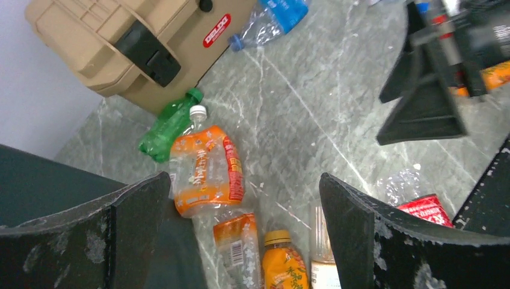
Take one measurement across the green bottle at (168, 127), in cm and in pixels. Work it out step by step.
Actual span ≈ 15.8 cm
Edge pixels: (150, 156), (194, 88)
Span in the image = √((194 − 150)² + (156 − 88)²) = 81 px
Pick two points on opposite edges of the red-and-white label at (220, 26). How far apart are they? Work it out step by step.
Actual span ≈ 7.7 cm
Edge pixels: (204, 46), (230, 15)
Span in the image = √((230 − 204)² + (46 − 15)²) = 40 px
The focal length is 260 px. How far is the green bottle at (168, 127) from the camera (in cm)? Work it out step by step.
Distance from the camera = focal length × actual span / span in the image = 260 × 15.8 / 81 = 50.7 cm
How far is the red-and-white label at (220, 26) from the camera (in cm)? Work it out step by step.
Distance from the camera = focal length × actual span / span in the image = 260 × 7.7 / 40 = 50.0 cm
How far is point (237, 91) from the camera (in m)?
0.519
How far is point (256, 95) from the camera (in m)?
0.504
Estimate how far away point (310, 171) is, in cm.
43.3
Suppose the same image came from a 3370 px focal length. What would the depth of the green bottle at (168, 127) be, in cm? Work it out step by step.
Distance from the camera = focal length × actual span / span in the image = 3370 × 15.8 / 81 = 657.4 cm
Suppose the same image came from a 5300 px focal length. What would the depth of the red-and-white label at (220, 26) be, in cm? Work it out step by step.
Distance from the camera = focal length × actual span / span in the image = 5300 × 7.7 / 40 = 1020.2 cm
